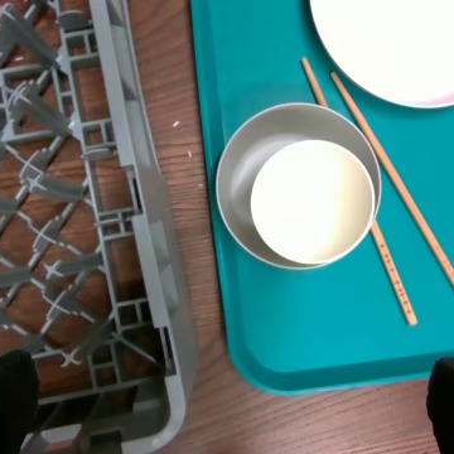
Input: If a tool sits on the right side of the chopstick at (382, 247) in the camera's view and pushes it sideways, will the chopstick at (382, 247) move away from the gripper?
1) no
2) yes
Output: 1
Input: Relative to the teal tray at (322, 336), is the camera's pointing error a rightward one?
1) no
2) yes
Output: 1
